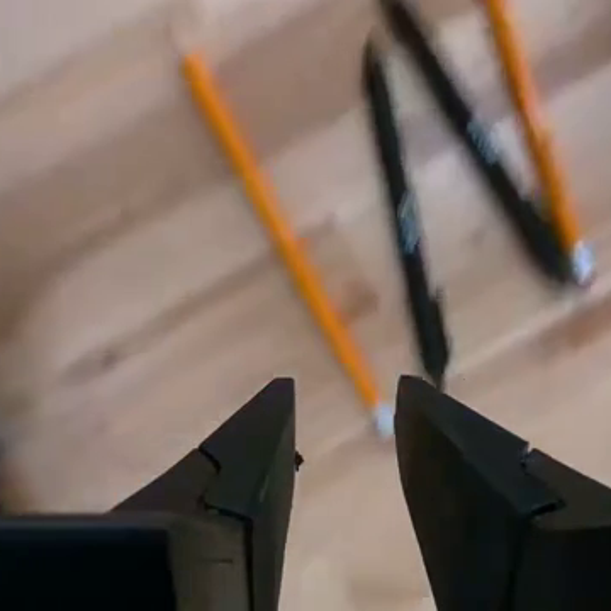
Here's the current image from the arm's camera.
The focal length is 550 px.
To center on the pencil at (196, 73), the arm must translate left.
The gap from the gripper tips to the dark pen at (426, 311) is around 134 millimetres.
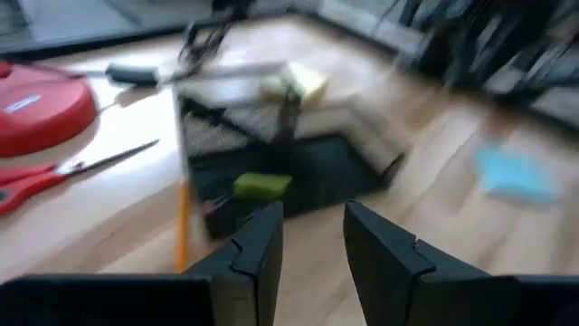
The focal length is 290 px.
To center on the pencil at (182, 250), the arm must translate left.
The gap from the gripper tips to the scissors at (24, 181) is around 279 millimetres.
